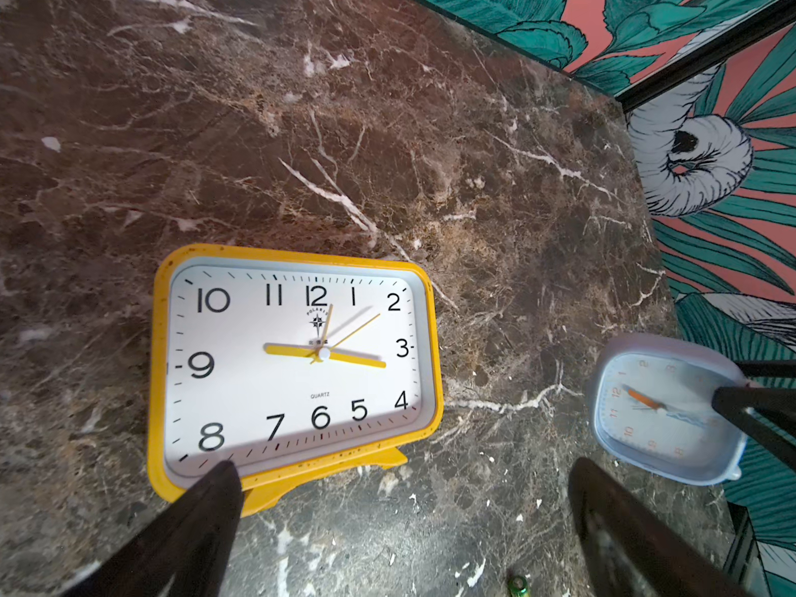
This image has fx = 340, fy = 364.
Q: How far is it from the fingertips to the clock located at column 297, row 371? Round it.
A: 9 centimetres.
